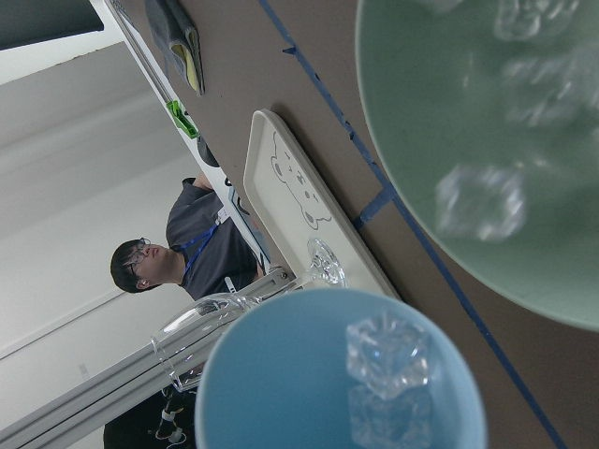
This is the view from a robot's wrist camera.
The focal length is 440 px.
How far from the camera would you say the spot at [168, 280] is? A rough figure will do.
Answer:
1.79 m.
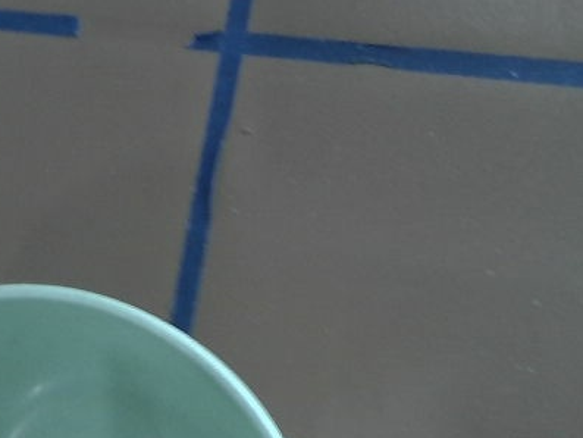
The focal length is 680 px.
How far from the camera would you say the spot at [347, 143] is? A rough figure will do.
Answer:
0.27 m.
